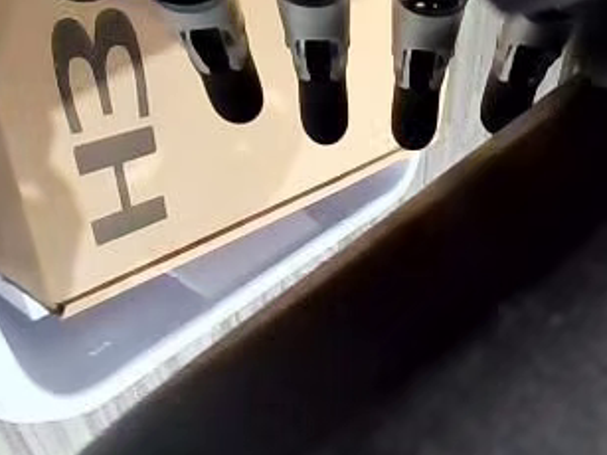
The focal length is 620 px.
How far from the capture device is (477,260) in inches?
3.74

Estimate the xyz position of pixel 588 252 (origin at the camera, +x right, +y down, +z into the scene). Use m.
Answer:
(0.044, 0.004, 0.091)

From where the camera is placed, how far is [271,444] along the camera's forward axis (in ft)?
0.264

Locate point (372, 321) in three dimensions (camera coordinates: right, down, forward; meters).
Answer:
(0.010, 0.014, 0.092)

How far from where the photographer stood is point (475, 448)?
0.076 metres

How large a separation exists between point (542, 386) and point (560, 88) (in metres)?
0.064

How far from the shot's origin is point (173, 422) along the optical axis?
3.57 inches

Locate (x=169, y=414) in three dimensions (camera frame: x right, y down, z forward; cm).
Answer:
(-2.0, 2.8, 9.3)

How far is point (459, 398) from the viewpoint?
0.262ft

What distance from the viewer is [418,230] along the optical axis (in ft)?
0.336

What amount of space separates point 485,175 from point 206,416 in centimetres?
6.1

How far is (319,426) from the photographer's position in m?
0.080

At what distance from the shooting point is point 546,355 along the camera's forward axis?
83mm

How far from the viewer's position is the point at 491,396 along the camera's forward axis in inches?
3.14
